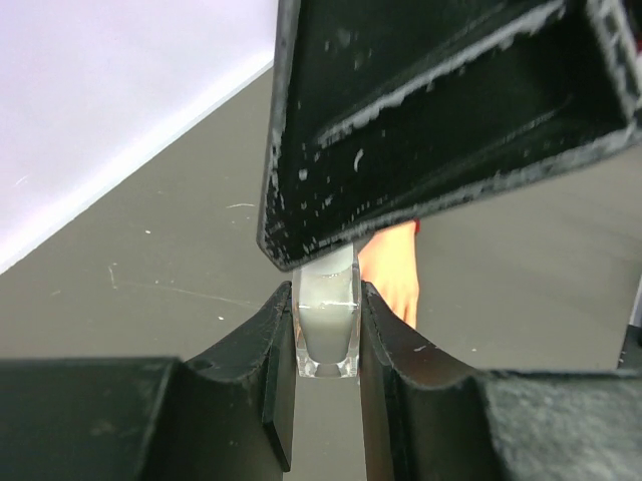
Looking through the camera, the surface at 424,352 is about 0.084 metres away.
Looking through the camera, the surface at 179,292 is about 0.497 metres away.
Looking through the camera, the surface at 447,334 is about 0.445 metres away.
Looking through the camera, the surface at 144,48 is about 0.598 metres away.
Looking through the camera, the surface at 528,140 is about 0.067 metres away.
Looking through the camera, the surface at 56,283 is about 0.516 metres away.
